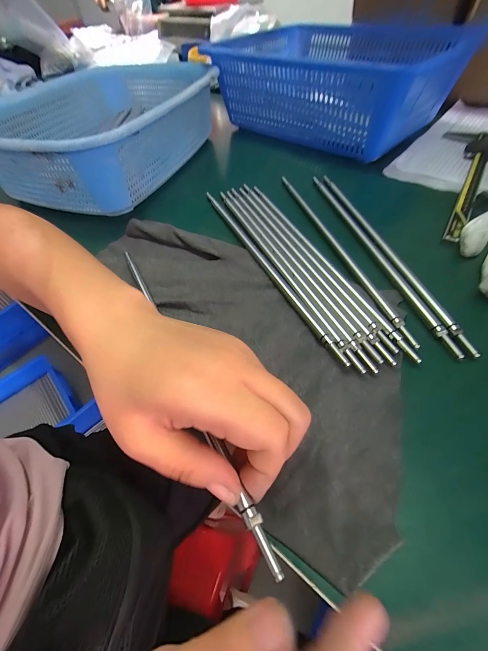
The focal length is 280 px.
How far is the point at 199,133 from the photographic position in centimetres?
42.3

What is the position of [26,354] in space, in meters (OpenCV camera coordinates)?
(-0.793, 0.107, 1.007)

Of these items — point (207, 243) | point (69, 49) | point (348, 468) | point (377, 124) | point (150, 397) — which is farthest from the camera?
point (69, 49)

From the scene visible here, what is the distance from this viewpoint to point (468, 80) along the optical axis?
0.495 metres

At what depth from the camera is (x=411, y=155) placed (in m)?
0.383

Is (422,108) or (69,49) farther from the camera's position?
(69,49)

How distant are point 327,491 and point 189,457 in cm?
7.9

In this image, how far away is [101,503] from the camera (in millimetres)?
259

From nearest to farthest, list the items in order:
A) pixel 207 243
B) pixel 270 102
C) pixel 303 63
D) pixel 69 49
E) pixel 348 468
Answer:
pixel 348 468
pixel 207 243
pixel 303 63
pixel 270 102
pixel 69 49

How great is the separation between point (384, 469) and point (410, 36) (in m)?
0.647

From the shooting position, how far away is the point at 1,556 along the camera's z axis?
0.641ft

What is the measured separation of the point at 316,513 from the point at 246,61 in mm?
495

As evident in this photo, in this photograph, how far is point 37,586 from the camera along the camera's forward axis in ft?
0.680

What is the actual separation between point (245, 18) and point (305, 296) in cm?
77.6

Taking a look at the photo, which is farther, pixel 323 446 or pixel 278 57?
pixel 278 57

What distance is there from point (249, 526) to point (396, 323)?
0.168 metres

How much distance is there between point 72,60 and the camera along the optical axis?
751 millimetres

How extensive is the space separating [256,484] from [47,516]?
22.9 cm

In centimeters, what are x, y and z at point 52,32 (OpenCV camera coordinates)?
(-49.2, -75.4, 71.1)

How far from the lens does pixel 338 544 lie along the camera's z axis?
133 millimetres

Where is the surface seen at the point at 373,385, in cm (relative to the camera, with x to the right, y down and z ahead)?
(8.8, 4.1, 18.7)

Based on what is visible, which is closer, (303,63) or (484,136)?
(303,63)

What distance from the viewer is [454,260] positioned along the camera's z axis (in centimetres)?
27.0
